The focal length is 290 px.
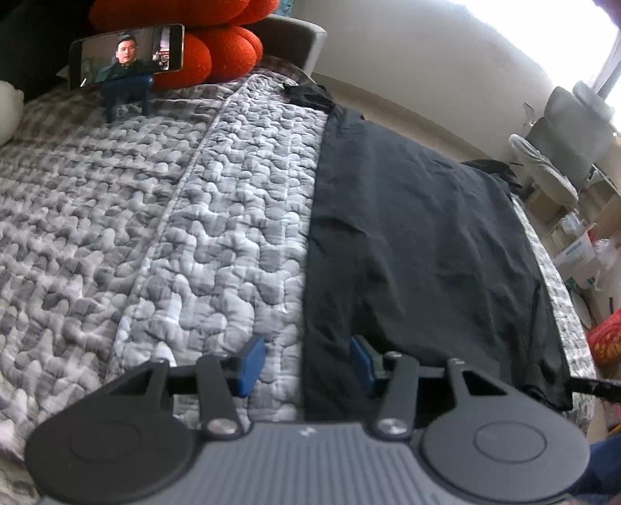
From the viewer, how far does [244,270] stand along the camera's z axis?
0.642 ft

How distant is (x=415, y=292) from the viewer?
0.749 feet

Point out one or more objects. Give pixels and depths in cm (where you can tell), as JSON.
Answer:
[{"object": "grey quilted bed cover", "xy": [217, 241], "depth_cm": 20.4}, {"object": "black garment", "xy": [419, 241], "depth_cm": 27.3}, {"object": "orange knot cushion", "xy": [225, 43], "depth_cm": 36.3}, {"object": "blue stand", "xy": [127, 89], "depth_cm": 26.5}, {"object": "office chair", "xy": [563, 144]}]

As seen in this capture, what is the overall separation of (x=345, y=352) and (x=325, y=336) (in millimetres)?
16

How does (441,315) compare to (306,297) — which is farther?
(441,315)

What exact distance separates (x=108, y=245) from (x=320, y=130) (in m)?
0.294

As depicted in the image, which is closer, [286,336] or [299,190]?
[286,336]

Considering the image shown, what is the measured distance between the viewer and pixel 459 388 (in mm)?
72

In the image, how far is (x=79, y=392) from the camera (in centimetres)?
11.8

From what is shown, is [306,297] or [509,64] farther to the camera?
[509,64]

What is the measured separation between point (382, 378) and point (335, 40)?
2.249m

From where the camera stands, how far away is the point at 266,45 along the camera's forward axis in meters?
0.526

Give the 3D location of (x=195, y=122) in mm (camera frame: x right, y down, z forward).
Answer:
(-145, -195, 320)

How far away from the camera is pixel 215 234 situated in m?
0.208

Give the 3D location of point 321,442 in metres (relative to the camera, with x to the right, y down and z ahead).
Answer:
(0.003, 0.037, 0.056)

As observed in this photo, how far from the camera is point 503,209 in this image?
0.409m

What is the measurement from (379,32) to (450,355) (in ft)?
7.195

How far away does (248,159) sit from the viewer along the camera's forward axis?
0.276 m
